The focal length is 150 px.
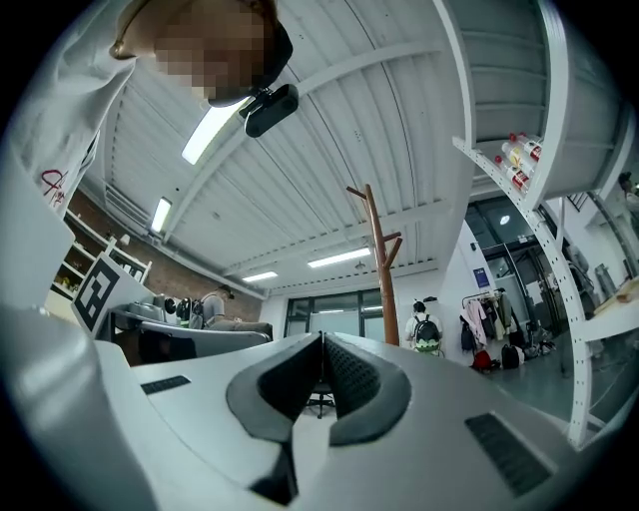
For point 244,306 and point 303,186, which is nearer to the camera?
point 303,186

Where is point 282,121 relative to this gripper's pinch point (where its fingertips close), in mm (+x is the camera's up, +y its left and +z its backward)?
(1479, 407, -1120)

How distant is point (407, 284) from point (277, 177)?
3.433 m

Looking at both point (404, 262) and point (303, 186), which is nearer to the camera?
point (303, 186)

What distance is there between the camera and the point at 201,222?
252.0 cm

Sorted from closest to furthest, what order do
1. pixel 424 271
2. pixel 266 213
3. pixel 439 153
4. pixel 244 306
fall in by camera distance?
pixel 439 153, pixel 266 213, pixel 424 271, pixel 244 306

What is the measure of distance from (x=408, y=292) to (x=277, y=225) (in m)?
3.160

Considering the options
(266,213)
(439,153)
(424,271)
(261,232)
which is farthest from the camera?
(424,271)

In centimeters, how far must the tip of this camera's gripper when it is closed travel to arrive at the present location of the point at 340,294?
442.5

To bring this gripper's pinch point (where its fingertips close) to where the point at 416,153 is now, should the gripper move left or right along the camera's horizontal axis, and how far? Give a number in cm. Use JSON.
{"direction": "right", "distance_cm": 110.5}

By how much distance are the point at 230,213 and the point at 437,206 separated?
3.335 meters

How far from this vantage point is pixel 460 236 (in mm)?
2990

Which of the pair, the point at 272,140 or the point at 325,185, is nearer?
the point at 272,140

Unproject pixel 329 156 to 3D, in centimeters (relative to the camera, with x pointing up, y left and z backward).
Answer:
(118.0, -9.4, -155.3)

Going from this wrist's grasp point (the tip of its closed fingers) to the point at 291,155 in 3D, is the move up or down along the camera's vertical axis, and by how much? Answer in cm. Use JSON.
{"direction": "up", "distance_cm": 126.8}

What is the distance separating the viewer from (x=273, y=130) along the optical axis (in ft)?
4.283

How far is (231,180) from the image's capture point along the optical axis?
182.2 cm

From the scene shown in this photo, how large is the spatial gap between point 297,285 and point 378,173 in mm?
4071

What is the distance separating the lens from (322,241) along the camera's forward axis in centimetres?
262.6

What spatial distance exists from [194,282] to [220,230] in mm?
2163

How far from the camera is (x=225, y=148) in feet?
4.022

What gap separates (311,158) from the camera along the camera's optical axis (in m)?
1.587

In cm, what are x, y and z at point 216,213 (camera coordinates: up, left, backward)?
(81.1, 190.1, -233.8)

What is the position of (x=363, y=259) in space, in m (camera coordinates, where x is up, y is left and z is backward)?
(-0.045, -0.960, -3.373)

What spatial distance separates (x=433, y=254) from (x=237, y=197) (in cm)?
404.2

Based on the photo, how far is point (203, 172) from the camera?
1425 millimetres

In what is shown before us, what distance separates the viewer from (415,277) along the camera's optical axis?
3.227 meters
